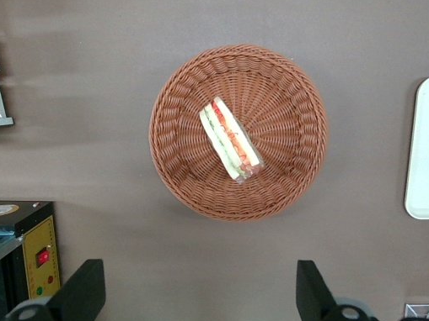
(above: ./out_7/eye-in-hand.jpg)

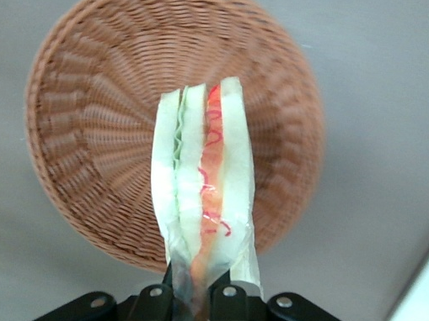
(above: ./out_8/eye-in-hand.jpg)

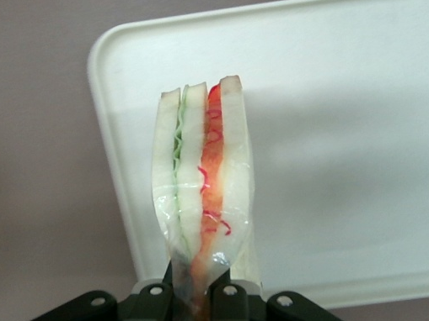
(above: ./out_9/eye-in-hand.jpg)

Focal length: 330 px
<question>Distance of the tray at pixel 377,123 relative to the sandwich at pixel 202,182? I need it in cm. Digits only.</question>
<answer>18.0</answer>
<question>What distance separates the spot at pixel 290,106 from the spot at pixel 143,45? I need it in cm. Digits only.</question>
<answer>12.2</answer>
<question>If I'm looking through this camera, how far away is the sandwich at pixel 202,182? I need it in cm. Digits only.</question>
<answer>14.6</answer>
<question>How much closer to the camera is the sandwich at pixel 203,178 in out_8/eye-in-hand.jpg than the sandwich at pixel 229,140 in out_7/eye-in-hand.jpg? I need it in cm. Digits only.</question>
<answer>34.9</answer>
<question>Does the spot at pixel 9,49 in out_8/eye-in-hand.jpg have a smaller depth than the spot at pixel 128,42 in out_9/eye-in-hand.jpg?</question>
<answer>no</answer>
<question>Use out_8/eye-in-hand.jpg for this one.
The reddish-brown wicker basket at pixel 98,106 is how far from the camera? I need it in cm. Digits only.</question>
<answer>36.1</answer>
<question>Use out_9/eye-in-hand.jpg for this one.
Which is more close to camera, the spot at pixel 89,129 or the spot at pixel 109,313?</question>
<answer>spot at pixel 109,313</answer>
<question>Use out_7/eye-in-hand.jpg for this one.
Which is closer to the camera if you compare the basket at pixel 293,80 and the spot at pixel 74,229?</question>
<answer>basket at pixel 293,80</answer>
